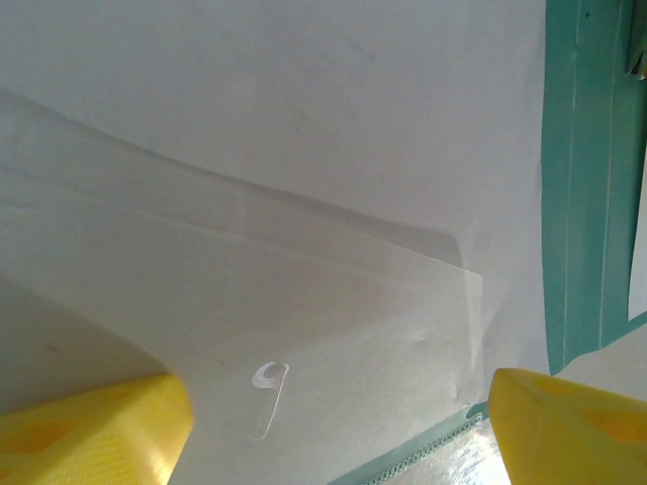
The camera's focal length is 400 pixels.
Work out whether point column 552, row 287 or point column 283, row 437 is the more distant one.
point column 552, row 287
Compute the depth of point column 131, row 432 in camera coordinates. I need it in cm. No need to be exact. Just the number.
7
Find the difference in distance from the camera, point column 177, row 386 versus point column 77, row 106. I need it in cm. No need to be exact. Just the number.
2
Depth estimate for point column 565, row 415, please. I need it in cm. No need to be exact. Just the number.
7
